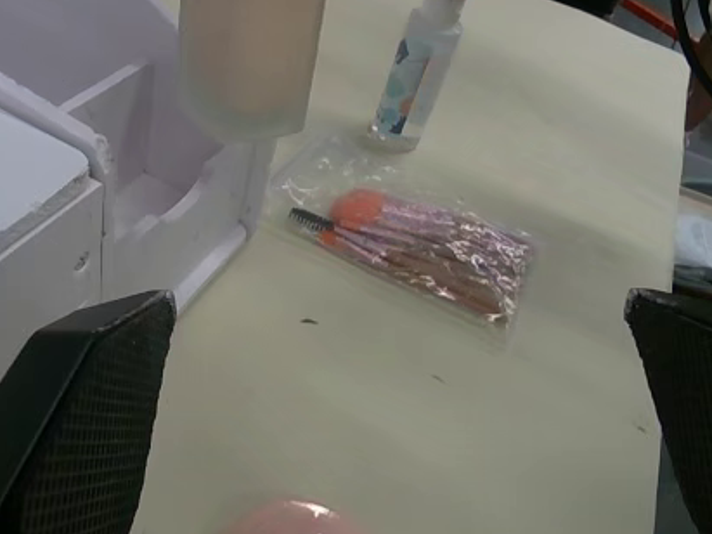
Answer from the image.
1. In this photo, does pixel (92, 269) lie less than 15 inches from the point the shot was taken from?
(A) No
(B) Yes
(B) Yes
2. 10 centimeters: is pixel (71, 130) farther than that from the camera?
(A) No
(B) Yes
(B) Yes
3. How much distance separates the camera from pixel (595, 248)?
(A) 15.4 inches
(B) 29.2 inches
(A) 15.4 inches
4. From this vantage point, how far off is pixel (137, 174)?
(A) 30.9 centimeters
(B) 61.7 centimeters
(A) 30.9 centimeters
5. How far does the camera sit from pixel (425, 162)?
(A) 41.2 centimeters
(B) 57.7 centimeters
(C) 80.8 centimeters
(A) 41.2 centimeters
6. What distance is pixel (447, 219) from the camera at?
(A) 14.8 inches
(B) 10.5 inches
(A) 14.8 inches
